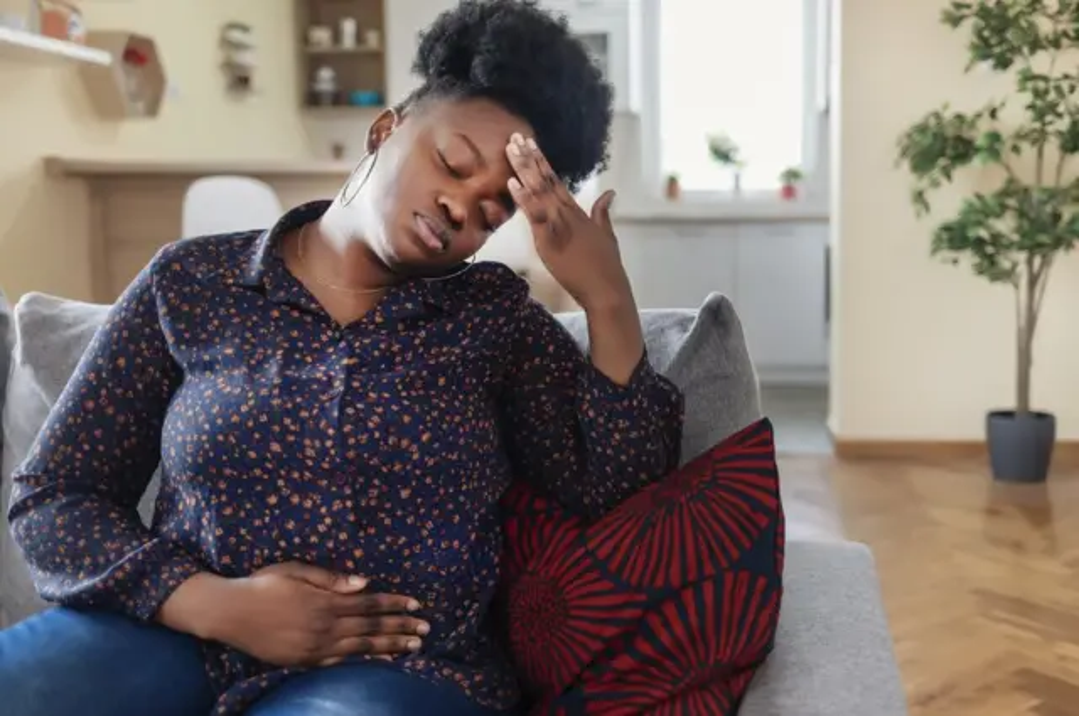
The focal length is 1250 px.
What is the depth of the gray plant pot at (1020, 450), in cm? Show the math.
Endpoints: (1021, 411), (1021, 481)
True span ≈ 22.4 cm
Span in pixels = 481 − 411 = 70 px
Depth = focal length × true span / span in pixels = 1250 × 22.4 / 70 = 400.0 cm
